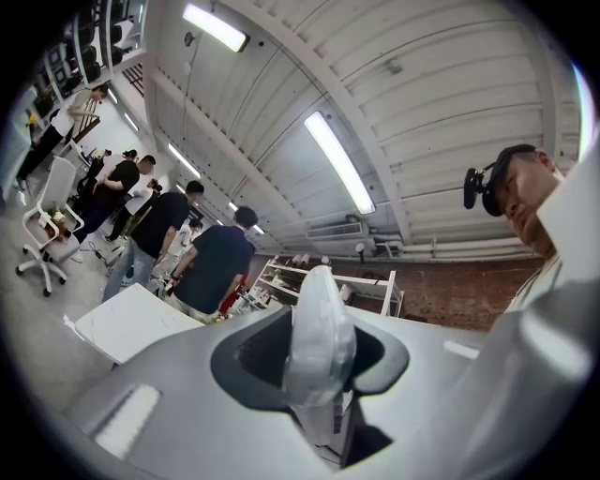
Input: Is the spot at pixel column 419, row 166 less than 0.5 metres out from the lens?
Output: no
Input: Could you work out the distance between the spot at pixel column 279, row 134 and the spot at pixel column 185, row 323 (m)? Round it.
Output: 2.3 metres
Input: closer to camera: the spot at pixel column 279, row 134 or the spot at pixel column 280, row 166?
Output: the spot at pixel column 279, row 134
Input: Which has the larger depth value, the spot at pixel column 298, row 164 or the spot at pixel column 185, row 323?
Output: the spot at pixel column 298, row 164
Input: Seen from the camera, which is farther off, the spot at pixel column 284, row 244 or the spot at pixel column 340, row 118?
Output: the spot at pixel column 284, row 244
